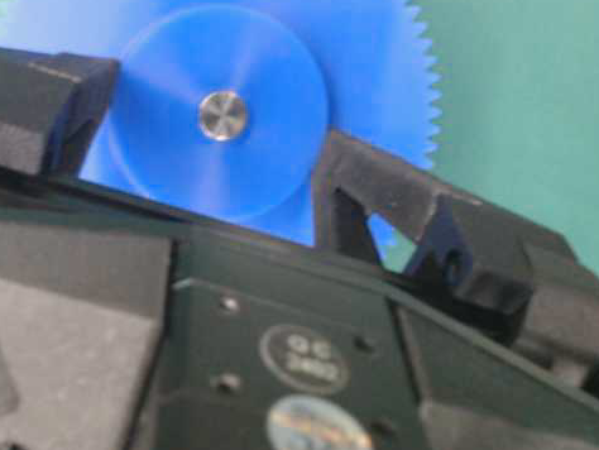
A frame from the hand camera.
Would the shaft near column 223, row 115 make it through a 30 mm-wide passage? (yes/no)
yes
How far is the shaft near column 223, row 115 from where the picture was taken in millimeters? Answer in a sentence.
From the viewpoint of this photo, the shaft near column 223, row 115 is 183 mm away.
